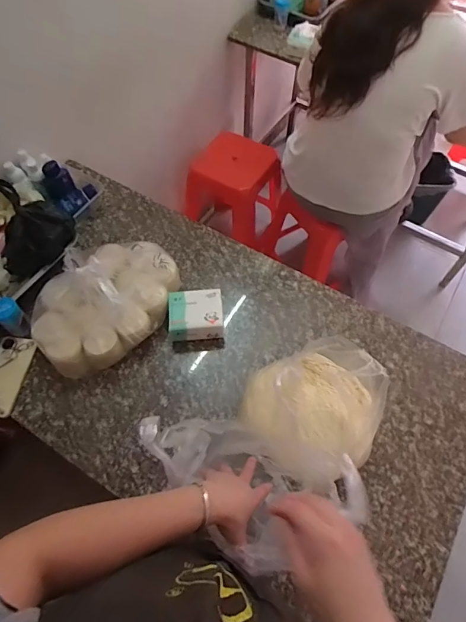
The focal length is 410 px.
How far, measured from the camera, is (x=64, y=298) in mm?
775

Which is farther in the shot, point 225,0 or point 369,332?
point 225,0

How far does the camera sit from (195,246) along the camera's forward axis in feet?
3.269

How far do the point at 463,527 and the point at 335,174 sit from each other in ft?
4.226

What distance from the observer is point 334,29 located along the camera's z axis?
3.377 ft

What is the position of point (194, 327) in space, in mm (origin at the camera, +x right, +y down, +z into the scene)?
(-77, 34, 826)

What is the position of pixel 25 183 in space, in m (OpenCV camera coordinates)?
(-0.494, -0.305, 0.976)

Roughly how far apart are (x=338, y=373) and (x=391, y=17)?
0.825m

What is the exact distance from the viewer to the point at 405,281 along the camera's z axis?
71.10 inches

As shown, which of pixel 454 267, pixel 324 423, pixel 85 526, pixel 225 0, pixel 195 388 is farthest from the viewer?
pixel 454 267

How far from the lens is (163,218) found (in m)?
1.036

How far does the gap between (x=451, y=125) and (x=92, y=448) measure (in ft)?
3.864

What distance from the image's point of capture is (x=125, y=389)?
816mm

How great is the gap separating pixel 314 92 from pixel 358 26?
169 millimetres

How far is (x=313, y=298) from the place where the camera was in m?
0.920

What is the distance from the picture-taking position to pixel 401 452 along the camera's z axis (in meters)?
0.753

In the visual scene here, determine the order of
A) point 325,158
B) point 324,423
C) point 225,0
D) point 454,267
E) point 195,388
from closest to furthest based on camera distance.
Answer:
point 324,423 → point 195,388 → point 325,158 → point 225,0 → point 454,267

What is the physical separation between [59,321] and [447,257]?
5.292 ft

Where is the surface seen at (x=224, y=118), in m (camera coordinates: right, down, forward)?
(-0.033, -0.801, 1.710)

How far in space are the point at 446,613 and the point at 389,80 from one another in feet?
5.263

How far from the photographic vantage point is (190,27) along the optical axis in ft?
4.206

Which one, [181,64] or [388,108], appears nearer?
[388,108]

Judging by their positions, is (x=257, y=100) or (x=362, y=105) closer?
(x=362, y=105)
